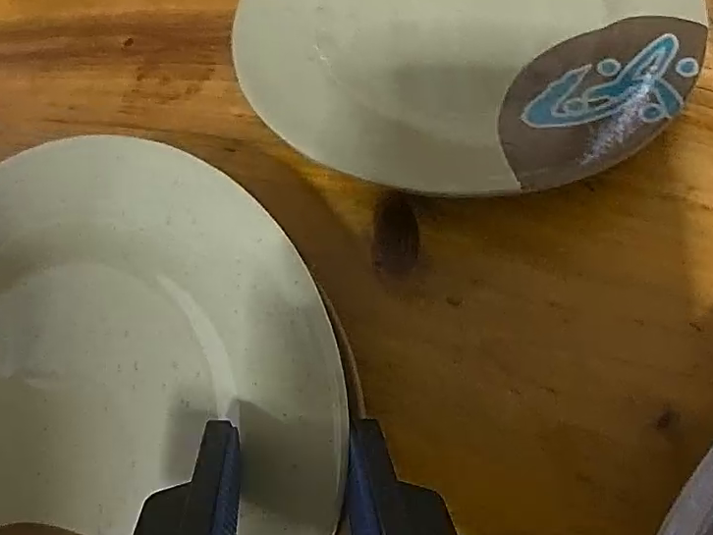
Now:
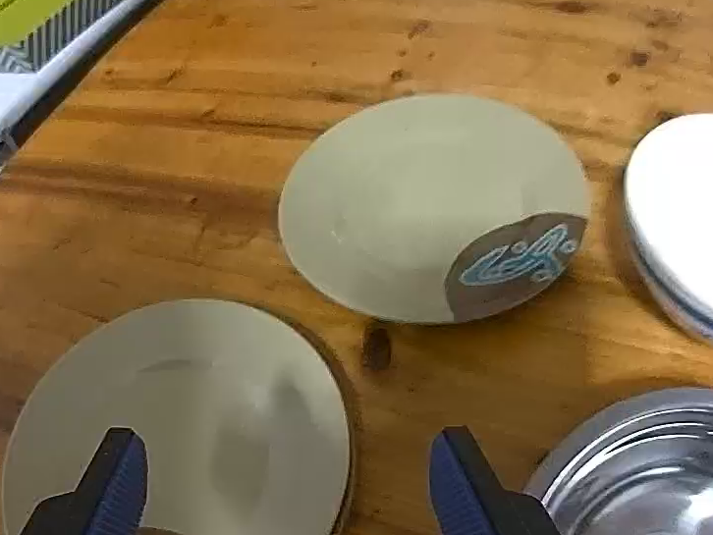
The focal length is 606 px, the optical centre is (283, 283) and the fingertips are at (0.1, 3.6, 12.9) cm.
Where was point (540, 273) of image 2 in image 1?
[648, 108]
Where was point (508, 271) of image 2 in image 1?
[597, 104]
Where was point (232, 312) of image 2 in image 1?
[166, 198]
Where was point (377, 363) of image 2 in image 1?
[398, 260]
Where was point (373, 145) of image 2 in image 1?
out of view
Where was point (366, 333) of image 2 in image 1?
[378, 211]
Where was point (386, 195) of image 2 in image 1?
out of view
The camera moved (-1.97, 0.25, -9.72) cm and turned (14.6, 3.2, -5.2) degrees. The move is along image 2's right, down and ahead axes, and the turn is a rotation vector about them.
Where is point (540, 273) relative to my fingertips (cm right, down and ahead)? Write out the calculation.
In image 1: (648, 108)
Lens distortion: too large to triangulate
Depth by eye ≈ 23.6 cm
Right of the camera ≈ 10.7 cm
Down from the camera ≈ -0.4 cm
From the fingertips = (right, down, depth) - fingertips = (10.7, -0.4, 23.6) - (0.1, 3.6, 12.9) = (10.6, -4.0, 10.7) cm
Between the fingers? no
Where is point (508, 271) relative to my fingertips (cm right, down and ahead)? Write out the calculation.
In image 1: (597, 104)
Lens distortion: too large to triangulate
Depth by eye ≈ 24.5 cm
Right of the camera ≈ 9.6 cm
Down from the camera ≈ -0.5 cm
From the fingertips = (right, down, depth) - fingertips = (9.6, -0.5, 24.5) - (0.1, 3.6, 12.9) = (9.5, -4.1, 11.6) cm
Between the fingers? no
